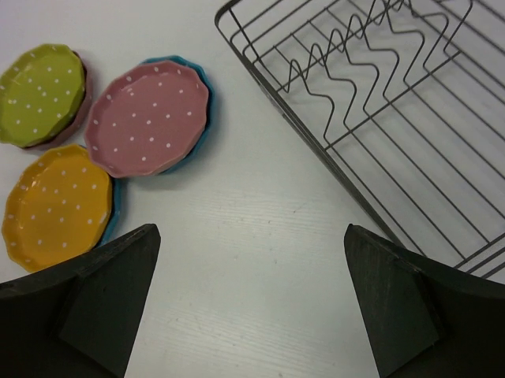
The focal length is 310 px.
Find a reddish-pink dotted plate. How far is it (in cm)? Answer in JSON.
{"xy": [147, 120], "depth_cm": 45.7}
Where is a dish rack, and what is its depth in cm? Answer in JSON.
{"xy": [390, 86], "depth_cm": 40.7}
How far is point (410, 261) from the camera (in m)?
0.094
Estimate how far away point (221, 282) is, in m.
0.403
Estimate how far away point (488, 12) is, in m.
0.399
